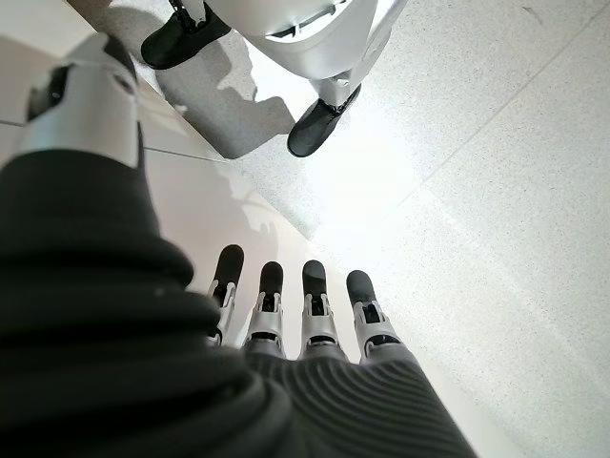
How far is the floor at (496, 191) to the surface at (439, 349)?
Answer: My estimate is 0.318 m.
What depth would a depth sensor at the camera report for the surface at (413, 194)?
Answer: Maybe 0.582 m.
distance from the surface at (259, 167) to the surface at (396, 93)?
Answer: Close to 0.287 m.
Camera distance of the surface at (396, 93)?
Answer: 0.557 m, roughly.
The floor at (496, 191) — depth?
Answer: It's roughly 0.584 m from the lens.
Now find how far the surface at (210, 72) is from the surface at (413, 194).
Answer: Estimated: 0.448 m.
